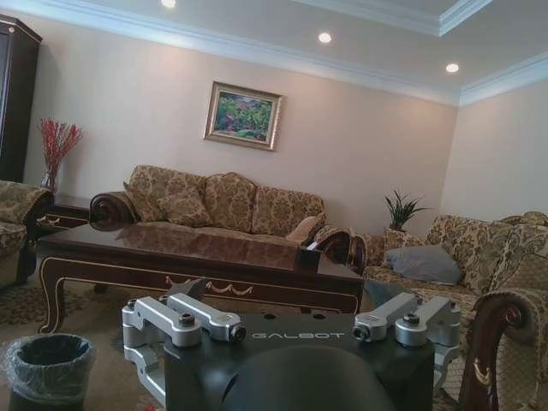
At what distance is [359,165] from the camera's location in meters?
3.999

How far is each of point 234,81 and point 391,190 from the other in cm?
224.8

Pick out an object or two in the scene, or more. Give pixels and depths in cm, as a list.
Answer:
- thin bag (47, 366): 103.5 cm

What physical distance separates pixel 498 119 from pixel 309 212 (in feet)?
7.287

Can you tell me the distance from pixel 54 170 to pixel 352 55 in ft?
11.078

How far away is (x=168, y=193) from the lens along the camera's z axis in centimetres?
337.2

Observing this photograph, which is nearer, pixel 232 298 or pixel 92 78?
pixel 232 298

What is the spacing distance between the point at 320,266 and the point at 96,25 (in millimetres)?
3442

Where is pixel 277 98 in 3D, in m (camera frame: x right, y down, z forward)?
(0.085, -1.232, 3.794)

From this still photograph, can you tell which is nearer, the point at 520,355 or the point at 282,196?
the point at 520,355

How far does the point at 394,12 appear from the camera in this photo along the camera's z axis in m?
2.899

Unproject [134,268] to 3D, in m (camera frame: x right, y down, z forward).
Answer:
(-0.695, 0.310, 1.708)

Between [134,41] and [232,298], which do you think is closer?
[232,298]

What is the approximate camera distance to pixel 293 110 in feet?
12.610

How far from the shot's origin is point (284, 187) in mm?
3901

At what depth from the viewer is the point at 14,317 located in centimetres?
181.8

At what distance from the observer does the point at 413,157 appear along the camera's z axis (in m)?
4.085

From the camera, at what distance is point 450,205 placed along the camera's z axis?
3.991 meters
